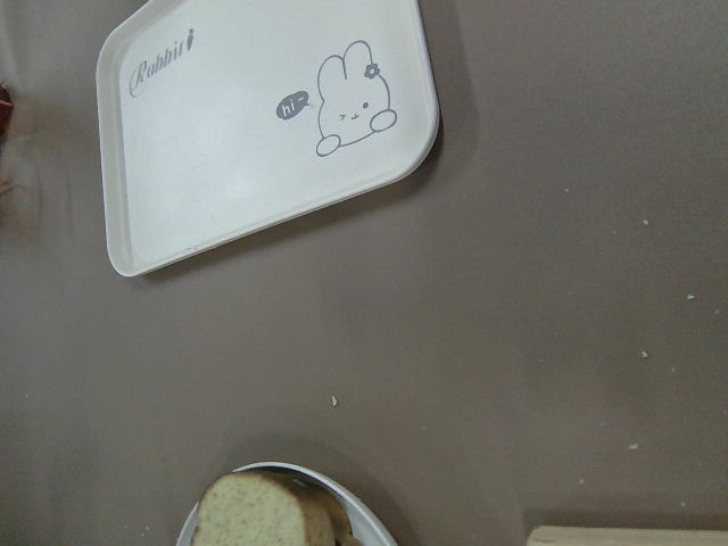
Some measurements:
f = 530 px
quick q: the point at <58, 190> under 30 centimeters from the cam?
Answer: no
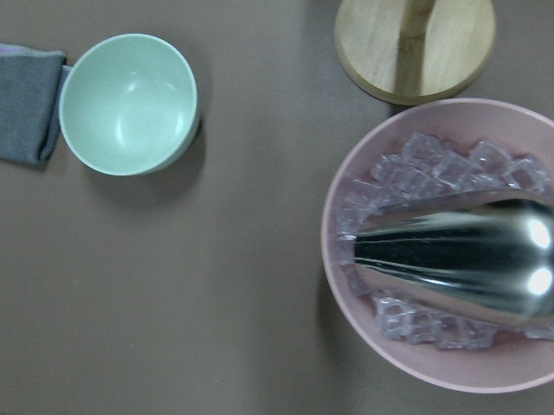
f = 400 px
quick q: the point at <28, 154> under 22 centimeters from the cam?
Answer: no
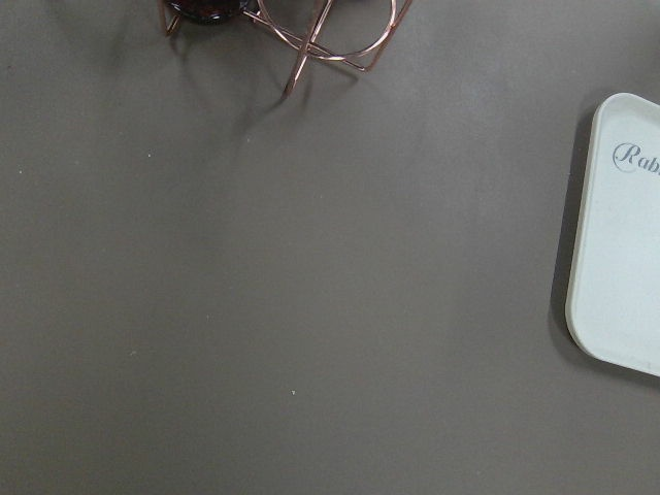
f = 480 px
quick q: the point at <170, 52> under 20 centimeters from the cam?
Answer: no
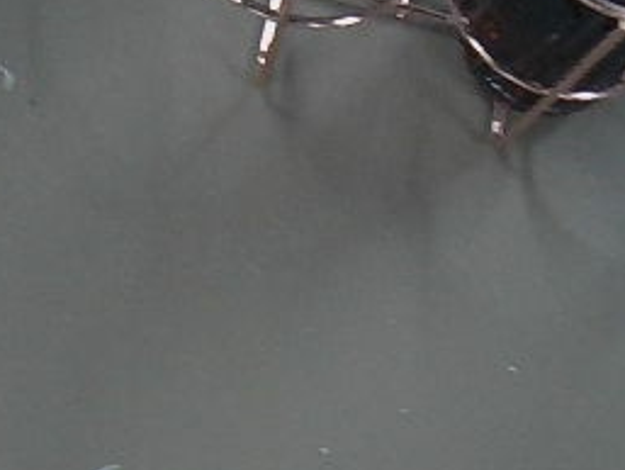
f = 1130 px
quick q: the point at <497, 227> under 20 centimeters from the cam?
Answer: no
